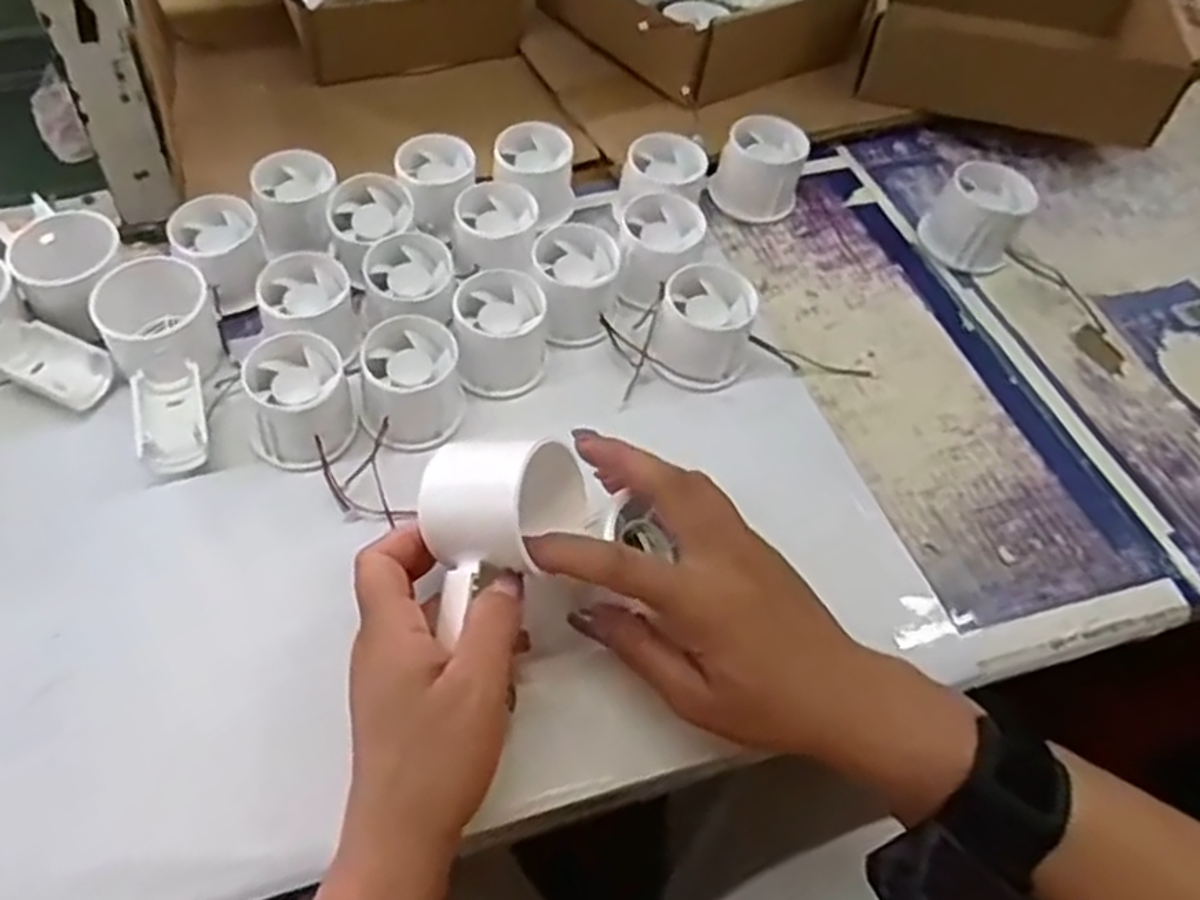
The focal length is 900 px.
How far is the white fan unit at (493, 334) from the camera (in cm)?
51.2
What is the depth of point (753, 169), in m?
0.591
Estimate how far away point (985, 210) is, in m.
0.566
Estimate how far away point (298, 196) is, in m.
0.550
